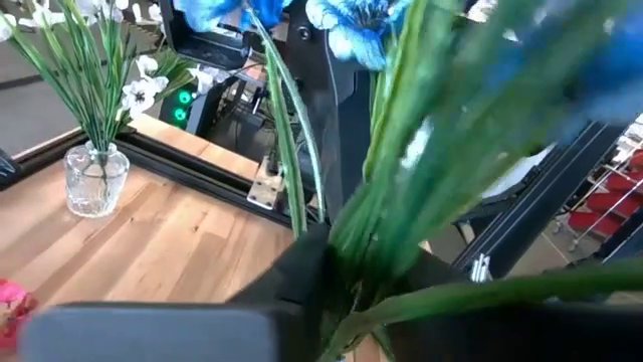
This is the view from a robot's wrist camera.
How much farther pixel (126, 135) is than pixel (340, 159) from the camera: 48.6 centimetres.
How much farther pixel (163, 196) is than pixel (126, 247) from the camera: 11.0 centimetres.
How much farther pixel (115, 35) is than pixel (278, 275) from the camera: 22.7 centimetres.
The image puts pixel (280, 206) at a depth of 61.8 centimetres.
